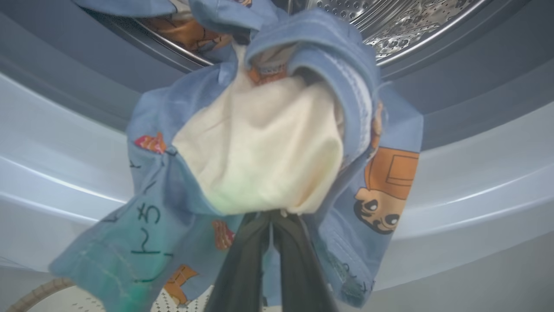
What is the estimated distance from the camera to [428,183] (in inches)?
5.72

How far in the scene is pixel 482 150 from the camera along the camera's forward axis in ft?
0.394

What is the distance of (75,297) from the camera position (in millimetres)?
174

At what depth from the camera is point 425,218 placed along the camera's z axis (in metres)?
0.152

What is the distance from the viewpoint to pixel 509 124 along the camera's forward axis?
10.8 centimetres

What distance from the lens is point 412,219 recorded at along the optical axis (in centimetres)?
15.6

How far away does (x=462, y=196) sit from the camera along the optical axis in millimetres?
144

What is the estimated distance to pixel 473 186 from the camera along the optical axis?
0.140 metres
